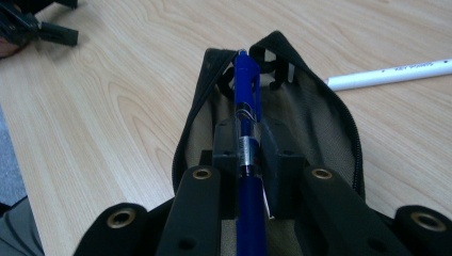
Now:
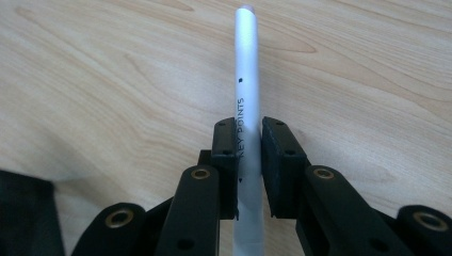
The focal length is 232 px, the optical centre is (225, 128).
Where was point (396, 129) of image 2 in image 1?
out of view
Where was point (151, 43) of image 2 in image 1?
[353, 19]
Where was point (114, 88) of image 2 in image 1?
[323, 40]
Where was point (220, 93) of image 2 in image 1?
[406, 57]
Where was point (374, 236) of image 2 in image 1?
on the gripper
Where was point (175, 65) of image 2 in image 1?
[371, 34]
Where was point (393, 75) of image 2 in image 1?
out of view
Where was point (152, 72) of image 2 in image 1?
[353, 36]
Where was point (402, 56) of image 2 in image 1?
out of view
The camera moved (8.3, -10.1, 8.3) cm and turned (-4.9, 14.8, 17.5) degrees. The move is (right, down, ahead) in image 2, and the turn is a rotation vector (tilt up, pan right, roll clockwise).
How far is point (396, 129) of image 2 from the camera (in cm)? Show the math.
Same point in image 1: out of view, so can't triangulate
Depth ≈ 13.7 cm
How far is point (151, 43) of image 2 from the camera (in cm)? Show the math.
Same point in image 1: (353, 19)
Lens distortion: small
Without the rotation = (353, 19) rotated by (4.9, -14.8, -17.5) degrees = (250, -20)
Shift in x = 250 − 151 = 99 px
Pixels from centre = 250 − 225 = 25 px
Depth = (focal length × move right − pixels from centre × move ahead) / shift = (232 × 8.3 − 25 × 8.3) / 99 = (1925.6 − 207.5) / 99 = 1718.1 / 99 = 17.4 cm
